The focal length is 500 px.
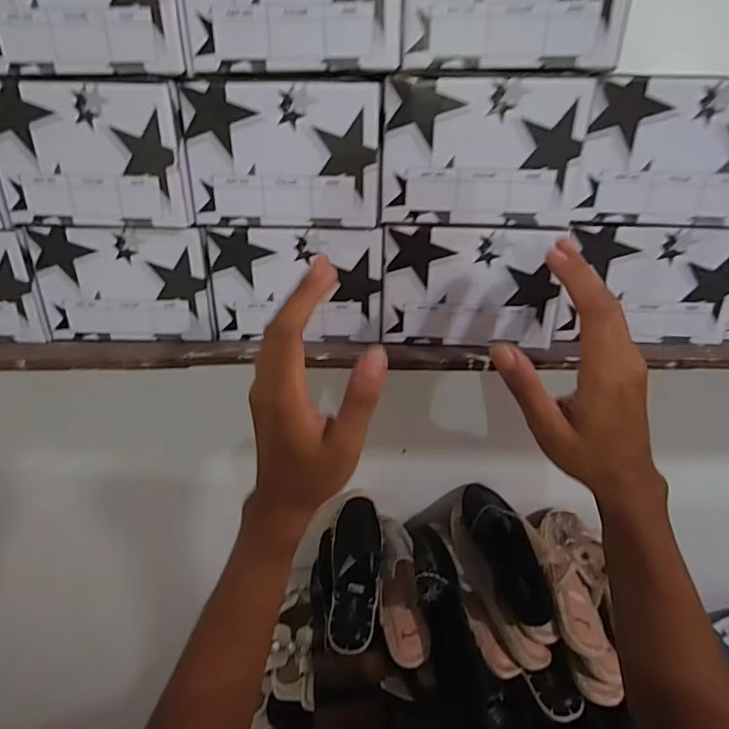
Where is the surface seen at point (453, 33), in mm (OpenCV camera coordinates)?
(60, -224, 335)

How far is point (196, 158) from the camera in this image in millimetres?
375

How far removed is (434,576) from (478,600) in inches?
3.59

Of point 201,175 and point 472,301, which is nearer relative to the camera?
point 201,175

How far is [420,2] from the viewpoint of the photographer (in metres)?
0.329

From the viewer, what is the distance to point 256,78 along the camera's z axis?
13.78 inches

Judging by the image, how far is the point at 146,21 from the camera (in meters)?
0.330

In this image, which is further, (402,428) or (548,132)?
(402,428)

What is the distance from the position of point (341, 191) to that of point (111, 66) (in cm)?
18.0

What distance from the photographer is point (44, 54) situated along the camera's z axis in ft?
1.115

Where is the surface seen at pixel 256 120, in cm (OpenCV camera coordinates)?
(-8.0, -17.9, 36.2)

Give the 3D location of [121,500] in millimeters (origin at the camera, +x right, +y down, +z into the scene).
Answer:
(-612, 340, 1249)

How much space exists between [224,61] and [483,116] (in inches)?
7.37

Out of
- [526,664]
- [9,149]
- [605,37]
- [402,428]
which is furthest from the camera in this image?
[402,428]

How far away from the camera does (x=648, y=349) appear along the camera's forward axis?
43.1cm

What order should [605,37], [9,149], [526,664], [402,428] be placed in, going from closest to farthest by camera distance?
1. [605,37]
2. [9,149]
3. [526,664]
4. [402,428]

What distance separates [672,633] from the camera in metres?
0.352

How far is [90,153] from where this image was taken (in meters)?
0.369

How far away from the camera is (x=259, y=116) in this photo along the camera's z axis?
1.182ft

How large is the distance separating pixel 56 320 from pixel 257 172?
22.9 cm

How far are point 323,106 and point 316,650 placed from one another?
30.78 inches

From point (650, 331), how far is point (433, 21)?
305 mm

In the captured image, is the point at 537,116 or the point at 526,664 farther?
the point at 526,664
